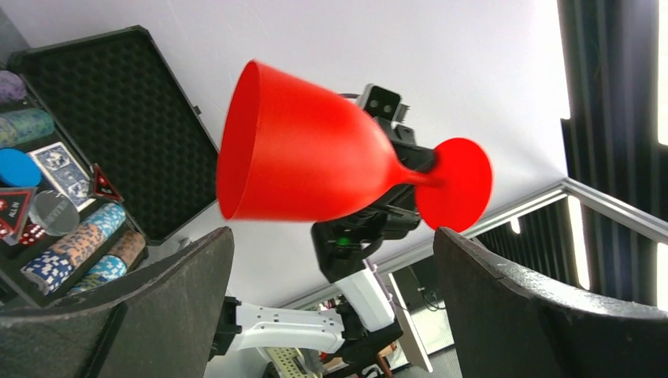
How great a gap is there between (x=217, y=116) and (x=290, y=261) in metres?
0.391

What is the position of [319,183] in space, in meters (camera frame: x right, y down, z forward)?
(-0.010, -0.003, 0.170)

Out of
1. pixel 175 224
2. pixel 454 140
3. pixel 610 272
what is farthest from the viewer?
pixel 610 272

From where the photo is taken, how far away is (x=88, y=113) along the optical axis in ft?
1.707

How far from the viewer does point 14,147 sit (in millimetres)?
402

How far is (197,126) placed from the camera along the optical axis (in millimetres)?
652

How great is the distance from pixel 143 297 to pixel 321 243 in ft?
1.238

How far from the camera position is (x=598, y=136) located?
2.076 metres

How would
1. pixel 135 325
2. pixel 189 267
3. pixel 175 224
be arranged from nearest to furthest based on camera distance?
pixel 135 325 → pixel 189 267 → pixel 175 224

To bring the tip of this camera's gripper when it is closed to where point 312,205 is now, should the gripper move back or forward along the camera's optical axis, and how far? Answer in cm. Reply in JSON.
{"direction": "forward", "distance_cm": 2.9}

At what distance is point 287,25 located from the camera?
0.655m

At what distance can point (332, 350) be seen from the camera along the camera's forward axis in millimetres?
605

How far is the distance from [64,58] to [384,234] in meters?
0.537

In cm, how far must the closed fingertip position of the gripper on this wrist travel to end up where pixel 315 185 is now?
3.1

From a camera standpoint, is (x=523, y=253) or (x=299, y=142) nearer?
(x=299, y=142)

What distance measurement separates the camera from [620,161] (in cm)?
199.0

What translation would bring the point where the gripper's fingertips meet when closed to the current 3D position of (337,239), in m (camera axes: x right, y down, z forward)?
(-0.001, 0.044, 0.290)

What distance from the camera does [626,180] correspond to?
199.1 cm

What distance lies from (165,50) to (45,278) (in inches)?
18.12

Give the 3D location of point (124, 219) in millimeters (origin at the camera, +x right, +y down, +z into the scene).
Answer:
(-334, 45, 524)

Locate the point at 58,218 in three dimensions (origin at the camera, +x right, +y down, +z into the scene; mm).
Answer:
(-344, 35, 412)

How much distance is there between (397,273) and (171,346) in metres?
1.061

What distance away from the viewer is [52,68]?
0.488 metres

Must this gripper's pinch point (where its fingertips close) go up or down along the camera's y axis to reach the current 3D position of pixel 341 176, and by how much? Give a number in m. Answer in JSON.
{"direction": "up", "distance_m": 0.025}

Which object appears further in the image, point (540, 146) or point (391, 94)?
point (540, 146)

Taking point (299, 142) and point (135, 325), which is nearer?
point (135, 325)

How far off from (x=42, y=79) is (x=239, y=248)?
0.496 m
